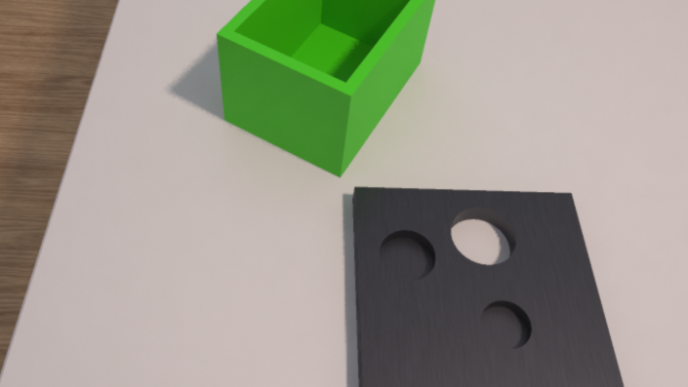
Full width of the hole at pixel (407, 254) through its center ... 3.4 cm
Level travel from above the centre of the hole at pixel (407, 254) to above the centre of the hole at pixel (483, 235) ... 5.0 cm
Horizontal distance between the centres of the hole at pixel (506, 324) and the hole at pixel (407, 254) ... 6.8 cm
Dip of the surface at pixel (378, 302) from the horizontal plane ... 0°
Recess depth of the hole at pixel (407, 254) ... 0.9 cm
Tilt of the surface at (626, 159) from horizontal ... 0°
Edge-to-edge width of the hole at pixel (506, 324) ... 2.9 cm
